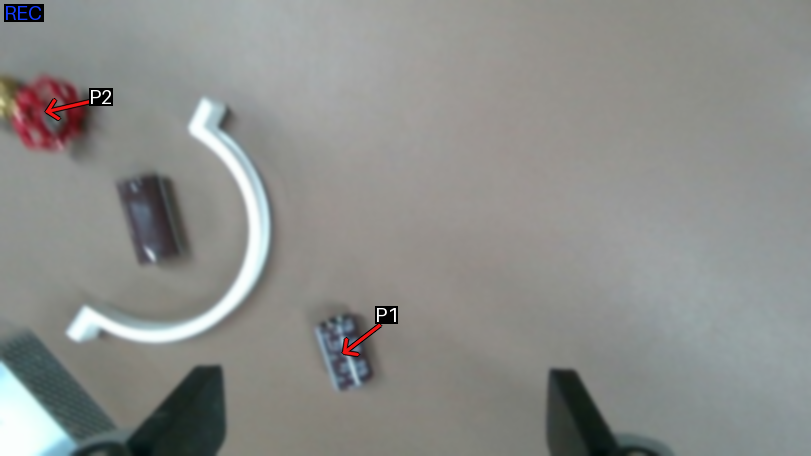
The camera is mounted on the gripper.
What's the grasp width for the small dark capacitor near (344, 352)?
2.8 cm
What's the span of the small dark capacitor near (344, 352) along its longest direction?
5.1 cm
